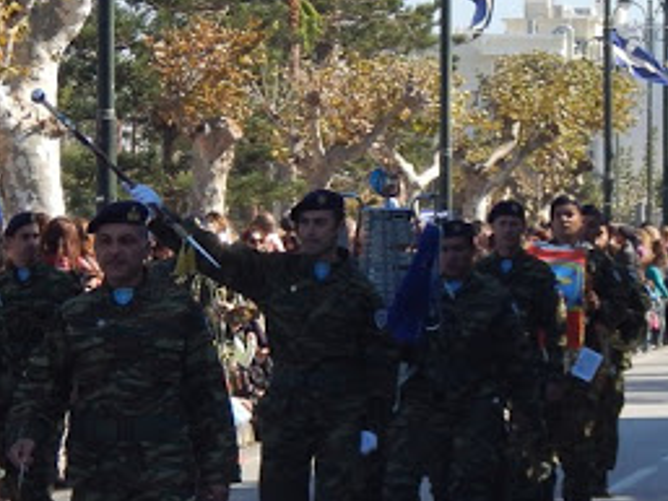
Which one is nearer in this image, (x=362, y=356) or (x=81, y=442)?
(x=81, y=442)

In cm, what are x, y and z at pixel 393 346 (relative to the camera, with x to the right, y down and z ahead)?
(26, 42, 1186)

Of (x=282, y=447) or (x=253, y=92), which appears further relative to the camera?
(x=253, y=92)

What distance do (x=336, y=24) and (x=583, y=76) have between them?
335 inches

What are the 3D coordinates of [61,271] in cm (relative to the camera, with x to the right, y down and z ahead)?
(-157, 12, 1571)

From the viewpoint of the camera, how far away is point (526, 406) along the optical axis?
14.1 meters

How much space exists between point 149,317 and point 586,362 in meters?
6.55

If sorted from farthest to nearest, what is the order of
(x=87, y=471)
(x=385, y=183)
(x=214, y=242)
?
(x=385, y=183), (x=214, y=242), (x=87, y=471)

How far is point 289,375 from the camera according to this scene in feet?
38.7

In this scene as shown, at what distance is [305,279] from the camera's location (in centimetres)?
1172

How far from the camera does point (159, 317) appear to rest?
9.50 metres

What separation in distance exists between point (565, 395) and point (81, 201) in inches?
2040

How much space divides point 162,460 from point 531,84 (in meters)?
59.4

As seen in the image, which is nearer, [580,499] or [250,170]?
[580,499]

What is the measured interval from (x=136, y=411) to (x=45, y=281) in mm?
6179

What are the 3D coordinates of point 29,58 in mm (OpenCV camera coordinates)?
(-4020, -2540, 36243)

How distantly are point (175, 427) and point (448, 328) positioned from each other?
4301mm

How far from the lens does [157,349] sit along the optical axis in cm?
950

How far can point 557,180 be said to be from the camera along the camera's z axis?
77.1 meters

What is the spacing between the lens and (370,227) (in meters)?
23.1

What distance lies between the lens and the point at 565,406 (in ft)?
53.8

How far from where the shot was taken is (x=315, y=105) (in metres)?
64.4

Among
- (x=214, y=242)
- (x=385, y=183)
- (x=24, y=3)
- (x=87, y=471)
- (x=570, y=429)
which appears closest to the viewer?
(x=87, y=471)
